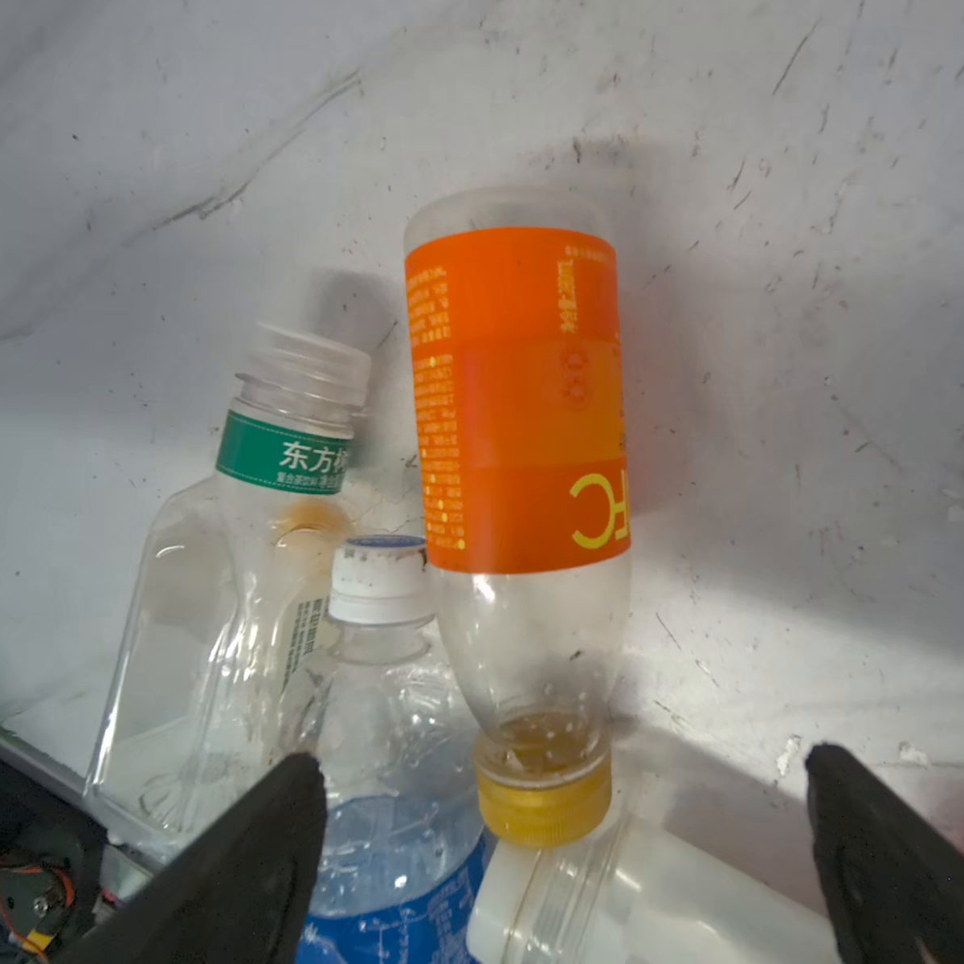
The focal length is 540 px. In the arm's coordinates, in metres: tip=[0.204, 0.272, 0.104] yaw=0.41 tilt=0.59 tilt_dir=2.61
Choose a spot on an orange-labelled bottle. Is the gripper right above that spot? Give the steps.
Orange-labelled bottle: pixel (517, 400)
Where the gripper would land: (652, 632)
Error right in the image ~ -0.020 m
Error up in the image ~ 0.065 m
Image right, in the arm's axes = (cos(yaw), sin(yaw)) = (cos(0.41), sin(0.41)) = (0.917, 0.399)
Image up, in the arm's axes = (-sin(yaw), cos(yaw)) = (-0.399, 0.917)
Move = error right * image right + error up * image up = -0.020 * (0.917, 0.399) + 0.065 * (-0.399, 0.917) = (-0.044, 0.052) m
Target = tip + move = (0.204, 0.272) + (-0.044, 0.052) = (0.160, 0.324) m
Length of the move = sqrt((-0.044)**2 + 0.052**2) = 0.068 m
Lined up (within 0.02 m)? 0.068 >= 0.02, so no
